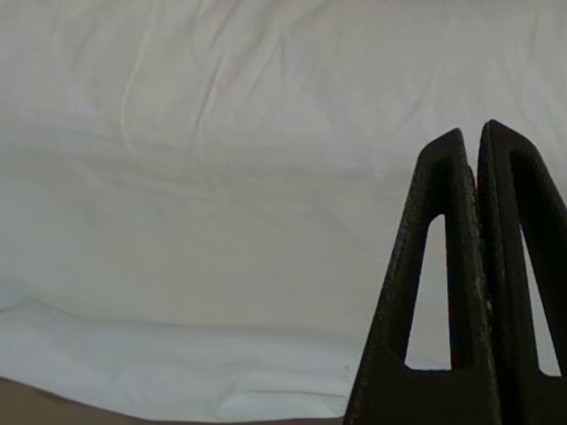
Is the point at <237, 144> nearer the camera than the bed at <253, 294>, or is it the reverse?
point at <237, 144>
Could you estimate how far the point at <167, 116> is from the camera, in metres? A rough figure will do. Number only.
0.44
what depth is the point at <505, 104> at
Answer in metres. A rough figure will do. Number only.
0.38
